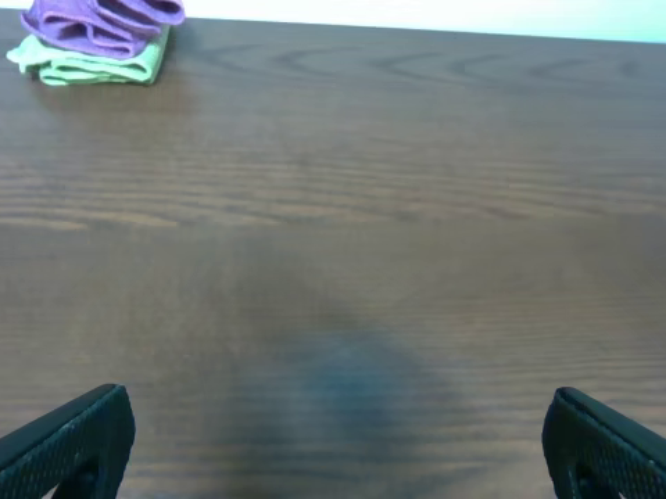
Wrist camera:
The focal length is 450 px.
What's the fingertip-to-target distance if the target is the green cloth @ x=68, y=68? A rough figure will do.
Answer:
roughly 45cm
